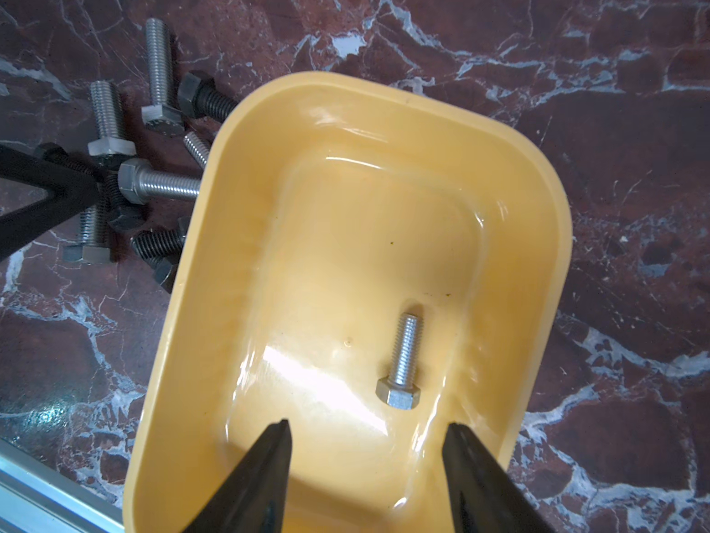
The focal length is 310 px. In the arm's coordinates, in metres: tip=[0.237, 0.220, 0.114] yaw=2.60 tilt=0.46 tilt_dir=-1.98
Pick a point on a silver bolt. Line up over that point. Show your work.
Silver bolt: at (397, 393)
Going straight down, the gripper lands at: (376, 343)
Offset right in the picture ≈ 0.012 m
Offset up in the picture ≈ -0.021 m
Picture right, in the arm's axes = (cos(yaw), sin(yaw)) = (cos(2.60), sin(2.60)) = (-0.857, 0.516)
Picture up, in the arm's axes = (-sin(yaw), cos(yaw)) = (-0.516, -0.857)
Move = offset right × picture right + offset up × picture up = 0.012 × (-0.857, 0.516) + (-0.021) × (-0.516, -0.857) = (0.001, 0.024) m
New position = tip + move = (0.237, 0.220) + (0.001, 0.024) = (0.238, 0.244) m
Distance to move = √(0.001² + 0.024²) = 0.024 m
Lined up before the move (within 0.02 m)? 0.024 ≥ 0.02, so no
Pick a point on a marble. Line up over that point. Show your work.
Marble: at (641, 79)
Going straight down, the gripper lands at: (376, 343)
Offset right in the picture ≈ 0.162 m
Offset up in the picture ≈ 0.156 m
Picture right, in the arm's axes = (cos(yaw), sin(yaw)) = (cos(2.60), sin(2.60)) = (-0.857, 0.516)
Picture up, in the arm's axes = (-sin(yaw), cos(yaw)) = (-0.516, -0.857)
Move = offset right × picture right + offset up × picture up = 0.162 × (-0.857, 0.516) + 0.156 × (-0.516, -0.857) = (-0.219, -0.050) m
New position = tip + move = (0.237, 0.220) + (-0.219, -0.050) = (0.018, 0.170) m
Distance to move = √((-0.219)² + (-0.050)²) = 0.225 m
Lined up before the move (within 0.02 m)? 0.225 ≥ 0.02, so no
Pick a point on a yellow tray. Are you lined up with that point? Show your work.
Yellow tray: at (376, 201)
Going straight down, the gripper lands at: (376, 343)
Offset right in the picture ≈ -0.001 m
Offset up in the picture ≈ 0.086 m
Picture right, in the arm's axes = (cos(yaw), sin(yaw)) = (cos(2.60), sin(2.60)) = (-0.857, 0.516)
Picture up, in the arm's axes = (-sin(yaw), cos(yaw)) = (-0.516, -0.857)
Move = offset right × picture right + offset up × picture up = -0.001 × (-0.857, 0.516) + 0.086 × (-0.516, -0.857) = (-0.044, -0.074) m
New position = tip + move = (0.237, 0.220) + (-0.044, -0.074) = (0.193, 0.146) m
Distance to move = √((-0.044)² + (-0.074)²) = 0.086 m
Lined up (within 0.02 m)? 0.086 ≥ 0.02, so no
